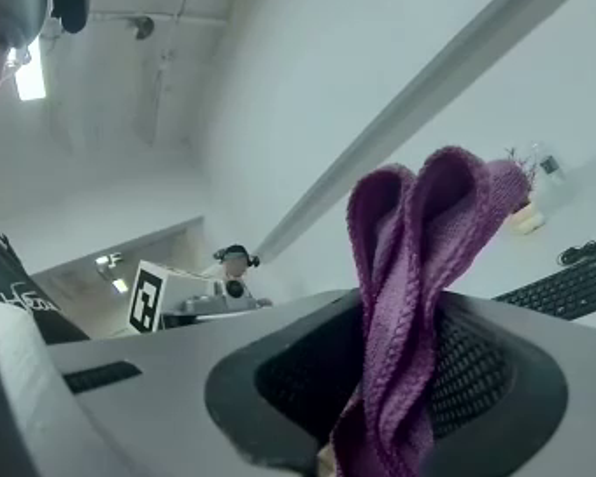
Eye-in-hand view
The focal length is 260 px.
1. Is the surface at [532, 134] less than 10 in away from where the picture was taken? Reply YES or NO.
NO.
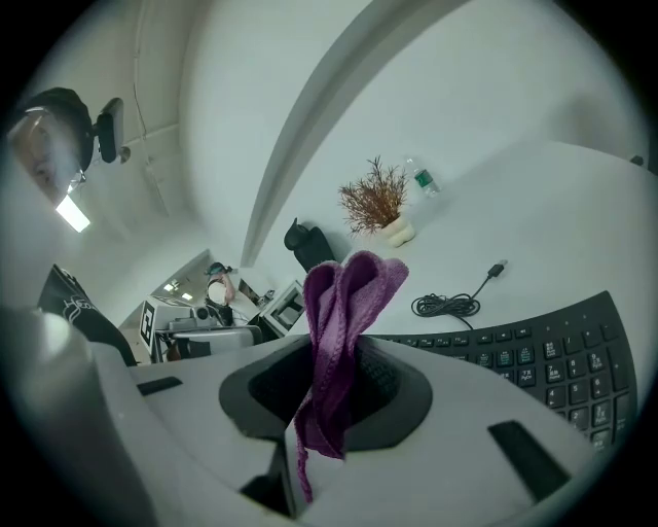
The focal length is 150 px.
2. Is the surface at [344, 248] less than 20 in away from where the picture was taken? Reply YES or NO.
NO.
